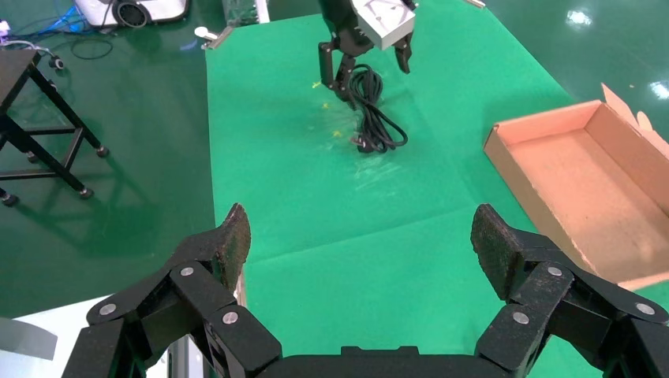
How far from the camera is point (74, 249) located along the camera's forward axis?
1.17 meters

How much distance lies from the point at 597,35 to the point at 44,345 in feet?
7.89

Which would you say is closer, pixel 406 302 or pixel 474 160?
pixel 406 302

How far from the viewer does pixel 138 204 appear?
128.9cm

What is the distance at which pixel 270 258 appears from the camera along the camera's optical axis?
41.1 centimetres

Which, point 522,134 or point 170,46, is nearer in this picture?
point 522,134

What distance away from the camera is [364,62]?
632 millimetres

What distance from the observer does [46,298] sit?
1076 millimetres

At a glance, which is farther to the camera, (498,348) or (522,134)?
(522,134)

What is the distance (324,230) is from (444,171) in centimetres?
19.6

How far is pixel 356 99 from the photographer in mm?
551

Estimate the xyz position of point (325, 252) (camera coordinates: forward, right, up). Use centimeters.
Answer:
(41.6, -1.4, -7.2)

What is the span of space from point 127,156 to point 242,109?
44.24 inches

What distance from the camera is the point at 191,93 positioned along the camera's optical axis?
5.469 ft

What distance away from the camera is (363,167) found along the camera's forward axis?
49.3cm

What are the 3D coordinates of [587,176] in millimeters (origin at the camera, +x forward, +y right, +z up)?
(487, 358, 24)

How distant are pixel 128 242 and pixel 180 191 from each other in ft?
0.84

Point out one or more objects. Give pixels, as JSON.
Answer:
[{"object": "black frame stand", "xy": [40, 134]}]
